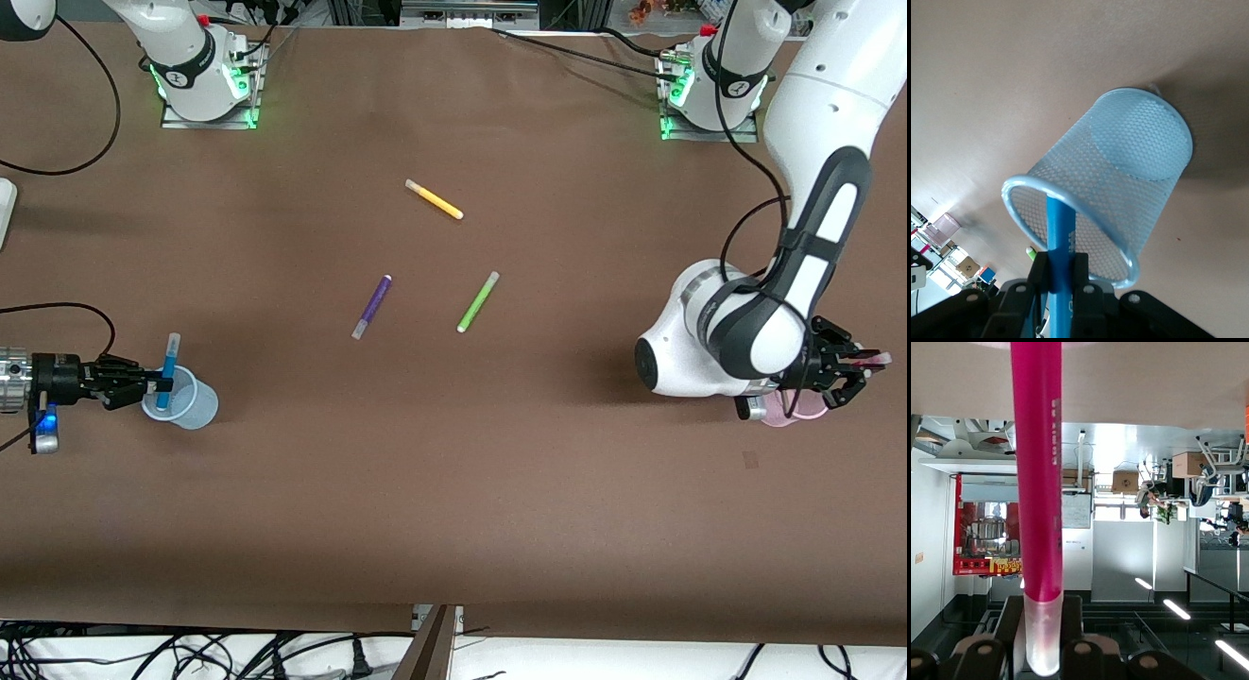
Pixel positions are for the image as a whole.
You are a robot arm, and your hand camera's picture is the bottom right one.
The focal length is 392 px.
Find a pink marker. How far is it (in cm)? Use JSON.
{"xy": [1039, 477], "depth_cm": 11.4}
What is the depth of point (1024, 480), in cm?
11.5
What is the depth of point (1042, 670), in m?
0.141
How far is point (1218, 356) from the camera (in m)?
0.427
